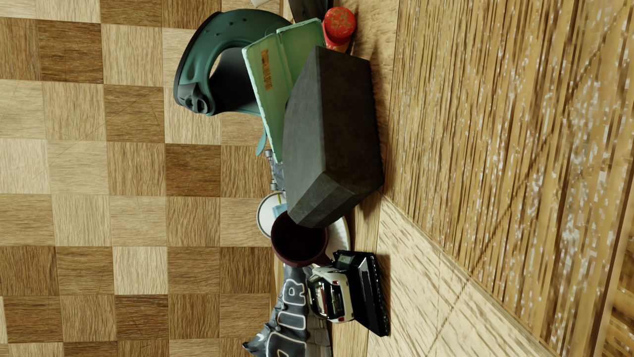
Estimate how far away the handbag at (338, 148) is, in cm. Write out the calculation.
Edge pixels: (315, 46), (336, 220)
Real size ~ 23.7 cm
Size in the image = sqrt((336 - 315)**2 + (220 - 46)**2) = 175 px
Focal length ~ 450 px
Depth = focal length * real size / size in the image = 450 * 23.7 / 175 = 60.9 cm
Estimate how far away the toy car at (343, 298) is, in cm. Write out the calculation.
Edge pixels: (373, 253), (373, 333)
Real size ~ 10.0 cm
Size in the image = 333 - 253 = 80 px
Depth = focal length * real size / size in the image = 450 * 10.0 / 80 = 56.2 cm
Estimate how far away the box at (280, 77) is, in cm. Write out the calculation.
Edge pixels: (310, 19), (260, 151)
Real size ~ 21.3 cm
Size in the image = sqrt((310 - 260)**2 + (151 - 19)**2) = 141 px
Depth = focal length * real size / size in the image = 450 * 21.3 / 141 = 68.0 cm
